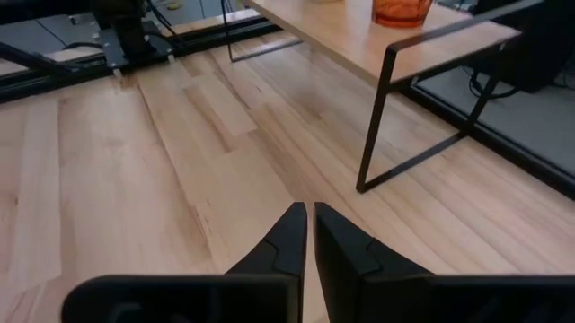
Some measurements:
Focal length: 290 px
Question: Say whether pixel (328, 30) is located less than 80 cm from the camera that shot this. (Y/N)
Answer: Y.

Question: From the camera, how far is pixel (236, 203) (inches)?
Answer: About 13.8 in.

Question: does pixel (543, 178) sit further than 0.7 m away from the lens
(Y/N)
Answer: N.

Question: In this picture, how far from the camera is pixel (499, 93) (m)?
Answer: About 1.910 m.

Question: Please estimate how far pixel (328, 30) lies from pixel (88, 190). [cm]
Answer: About 35.4 cm.

